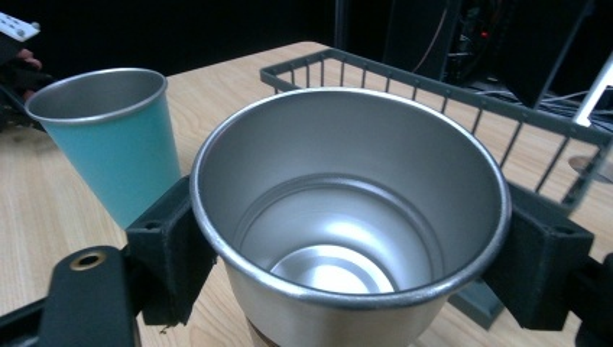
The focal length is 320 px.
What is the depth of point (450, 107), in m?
0.435
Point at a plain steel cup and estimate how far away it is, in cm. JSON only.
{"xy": [350, 194], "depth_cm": 12.7}
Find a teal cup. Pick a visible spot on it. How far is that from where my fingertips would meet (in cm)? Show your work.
Where the fingertips would meet: pixel (330, 191), depth ~ 11.2 cm
Teal cup: pixel (122, 139), depth ~ 19.9 cm
Forward = object depth - fingertip depth = 19.9 - 11.2 = 8.7 cm
Right of the fingertips ~ -12.6 cm
Down from the fingertips ~ -2.8 cm
Distance = sqrt(forward**2 + right**2 + down**2) = sqrt(8.7**2 + (-12.6)**2 + (-2.8)**2) = 15.6 cm
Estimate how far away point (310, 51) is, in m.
0.638
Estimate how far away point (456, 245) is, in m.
0.088
